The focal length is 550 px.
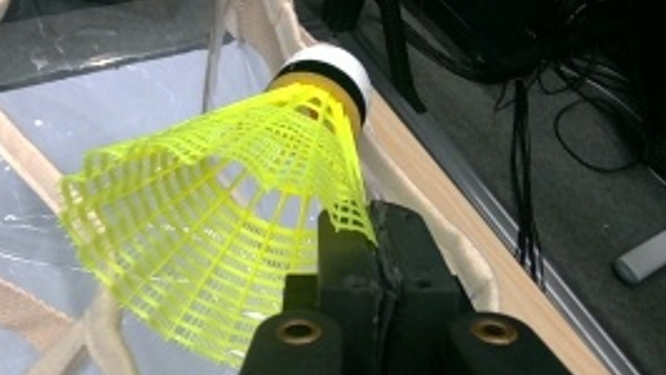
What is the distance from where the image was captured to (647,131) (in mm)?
1588

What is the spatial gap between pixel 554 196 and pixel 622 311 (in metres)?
0.32

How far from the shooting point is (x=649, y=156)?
1566 mm

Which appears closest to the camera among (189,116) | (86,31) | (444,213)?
(86,31)

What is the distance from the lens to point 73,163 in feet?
1.21

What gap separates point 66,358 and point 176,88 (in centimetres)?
32.7

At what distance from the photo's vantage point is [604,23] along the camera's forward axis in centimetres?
168.2

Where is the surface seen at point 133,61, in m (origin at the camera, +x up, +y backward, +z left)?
(0.101, -0.435, 0.159)

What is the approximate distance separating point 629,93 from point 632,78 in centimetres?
5.1

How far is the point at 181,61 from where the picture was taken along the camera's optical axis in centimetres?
45.1

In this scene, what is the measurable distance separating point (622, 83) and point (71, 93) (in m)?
1.75

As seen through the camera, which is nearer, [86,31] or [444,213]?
[86,31]

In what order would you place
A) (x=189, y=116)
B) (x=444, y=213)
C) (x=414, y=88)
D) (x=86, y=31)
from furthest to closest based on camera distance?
(x=414, y=88) > (x=444, y=213) > (x=189, y=116) > (x=86, y=31)

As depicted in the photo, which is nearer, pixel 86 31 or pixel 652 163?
pixel 86 31

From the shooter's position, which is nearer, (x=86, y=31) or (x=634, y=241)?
(x=86, y=31)

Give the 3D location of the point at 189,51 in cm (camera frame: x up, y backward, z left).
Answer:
(11.4, -45.8, 12.1)

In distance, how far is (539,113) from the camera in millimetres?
1568

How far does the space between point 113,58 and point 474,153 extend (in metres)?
1.12

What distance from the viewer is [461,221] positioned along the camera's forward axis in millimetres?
452

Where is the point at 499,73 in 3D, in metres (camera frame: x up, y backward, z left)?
(0.322, -1.572, -0.471)

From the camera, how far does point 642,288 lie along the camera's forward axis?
4.189ft

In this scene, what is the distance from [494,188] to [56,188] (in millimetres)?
1293

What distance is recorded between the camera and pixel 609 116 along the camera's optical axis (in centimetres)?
163.9
